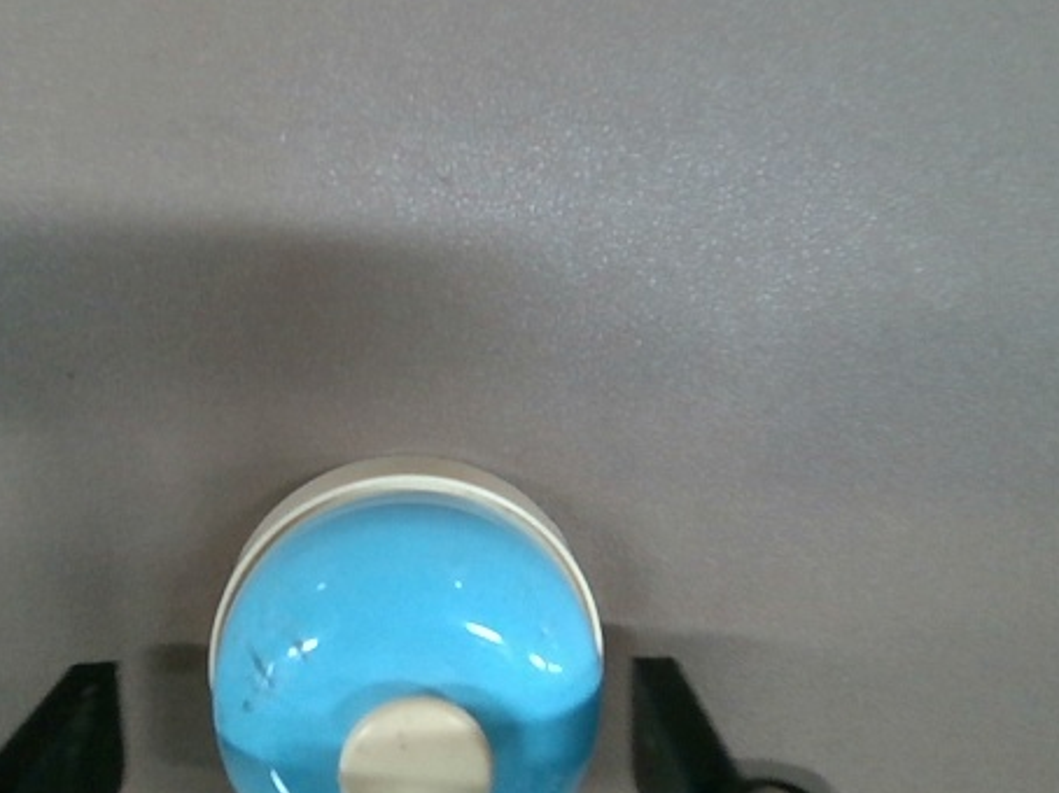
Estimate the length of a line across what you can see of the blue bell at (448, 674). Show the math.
Actual size: about 5.6 cm
Endpoints: (211, 674), (600, 674)
Size in the image = 600 - 211 = 389 px
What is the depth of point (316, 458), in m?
0.152
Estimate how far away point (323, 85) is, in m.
0.146
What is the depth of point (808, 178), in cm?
15.0
